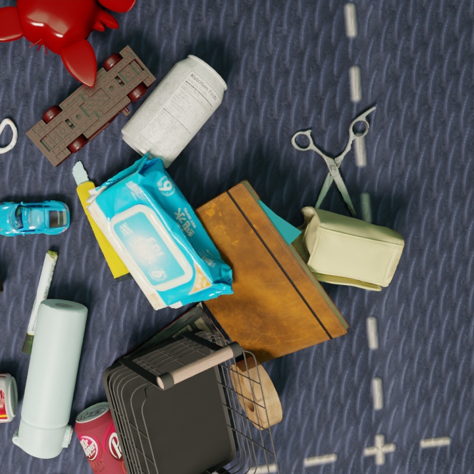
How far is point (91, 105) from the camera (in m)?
0.75
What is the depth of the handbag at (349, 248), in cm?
80.2
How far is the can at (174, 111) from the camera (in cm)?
78.4
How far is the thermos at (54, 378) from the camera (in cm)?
81.2
